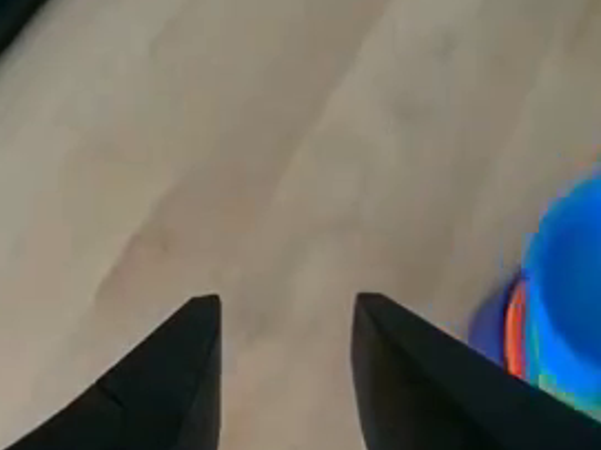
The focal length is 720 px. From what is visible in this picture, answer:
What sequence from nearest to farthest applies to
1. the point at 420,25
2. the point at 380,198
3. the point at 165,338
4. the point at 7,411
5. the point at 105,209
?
the point at 165,338, the point at 7,411, the point at 105,209, the point at 380,198, the point at 420,25

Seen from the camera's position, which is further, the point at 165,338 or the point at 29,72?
the point at 29,72

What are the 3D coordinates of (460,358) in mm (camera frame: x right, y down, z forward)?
(18, 15, 84)

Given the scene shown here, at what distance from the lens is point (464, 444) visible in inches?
2.77

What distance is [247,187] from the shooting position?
36.7cm

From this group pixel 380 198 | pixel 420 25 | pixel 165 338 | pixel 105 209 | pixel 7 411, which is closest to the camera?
pixel 165 338

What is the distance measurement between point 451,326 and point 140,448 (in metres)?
0.311

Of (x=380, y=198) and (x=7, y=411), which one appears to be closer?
(x=7, y=411)

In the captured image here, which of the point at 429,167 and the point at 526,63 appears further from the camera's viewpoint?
the point at 526,63

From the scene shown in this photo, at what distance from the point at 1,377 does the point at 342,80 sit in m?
0.232

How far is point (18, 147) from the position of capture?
1.157 feet

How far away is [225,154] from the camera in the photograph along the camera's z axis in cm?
37.1

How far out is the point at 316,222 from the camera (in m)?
0.366

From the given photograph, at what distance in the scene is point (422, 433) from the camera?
0.266 ft

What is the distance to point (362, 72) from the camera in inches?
15.76

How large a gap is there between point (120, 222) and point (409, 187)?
0.149m

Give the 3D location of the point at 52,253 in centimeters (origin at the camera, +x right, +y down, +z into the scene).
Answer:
(-12.1, 1.4, 33.8)

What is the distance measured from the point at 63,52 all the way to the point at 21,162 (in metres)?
0.068

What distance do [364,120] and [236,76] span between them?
0.073 m

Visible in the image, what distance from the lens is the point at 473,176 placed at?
39.0 cm

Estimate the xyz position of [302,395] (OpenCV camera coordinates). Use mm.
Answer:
(0, 79, 336)

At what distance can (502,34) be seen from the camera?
16.68 inches

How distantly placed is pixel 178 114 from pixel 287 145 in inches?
2.34
